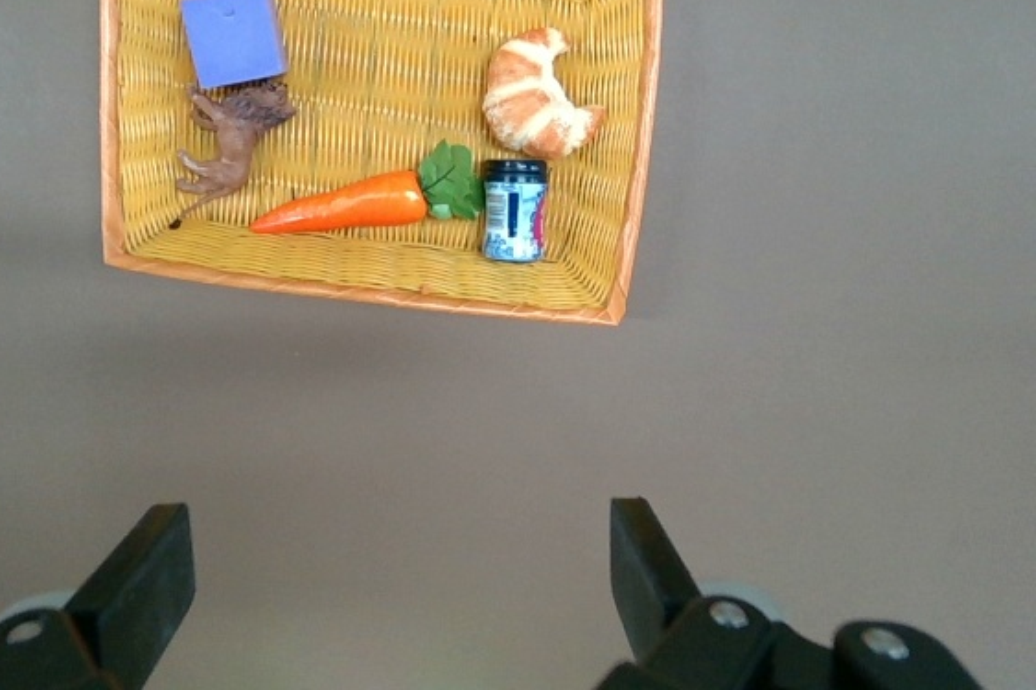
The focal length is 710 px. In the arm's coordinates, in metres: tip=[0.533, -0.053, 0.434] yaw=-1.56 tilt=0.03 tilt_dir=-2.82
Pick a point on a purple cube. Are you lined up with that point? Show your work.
Purple cube: pixel (232, 28)
Where the gripper would land: (427, 249)
Error right in the image ≈ -0.133 m
Error up in the image ≈ 0.166 m
Image right, in the arm's axes = (cos(yaw), sin(yaw)) = (cos(-1.56), sin(-1.56)) = (0.011, -1.000)
Image up, in the arm's axes = (-sin(yaw), cos(yaw)) = (1.000, 0.011)
Move = error right * image right + error up * image up = -0.133 * (0.011, -1.000) + 0.166 * (1.000, 0.011) = (0.165, 0.135) m
Target = tip + move = (0.533, -0.053) + (0.165, 0.135) = (0.698, 0.082) m
Length of the move = sqrt(0.165^2 + 0.135^2) = 0.213 m
Lined up (within 0.02 m)? 0.213 >= 0.02, so no
